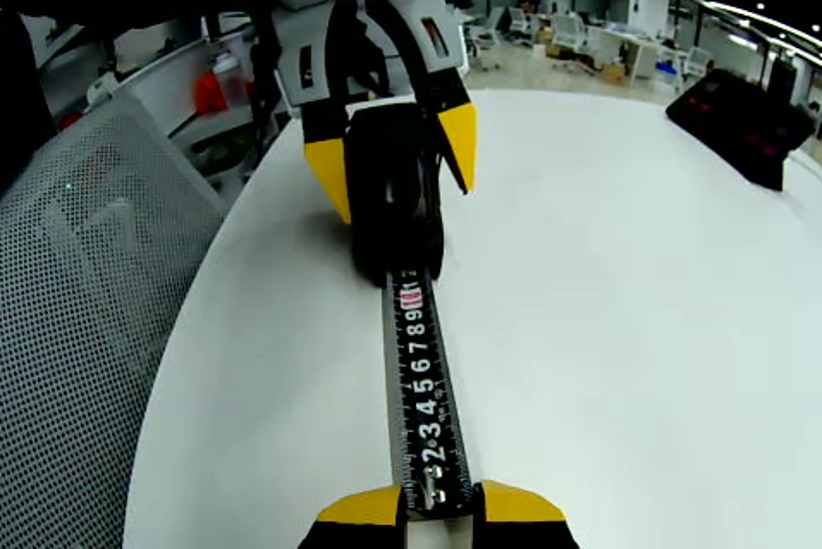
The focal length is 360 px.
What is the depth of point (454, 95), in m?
0.17
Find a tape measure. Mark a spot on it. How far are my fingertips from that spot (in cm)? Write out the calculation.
Where the fingertips would meet: pixel (451, 471), depth ≈ 12.5 cm
Tape measure: pixel (430, 462), depth ≈ 12.1 cm
Forward = object depth − fingertip depth = 12.1 − 12.5 = -0.4 cm
Right of the fingertips ≈ -0.7 cm
Down from the fingertips ≈ -0.6 cm
Total distance = √(forward² + right² + down²) = √((-0.4)² + (-0.7)² + (-0.6)²) = 1.0 cm
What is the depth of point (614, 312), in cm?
17.1
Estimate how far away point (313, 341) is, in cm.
16.9
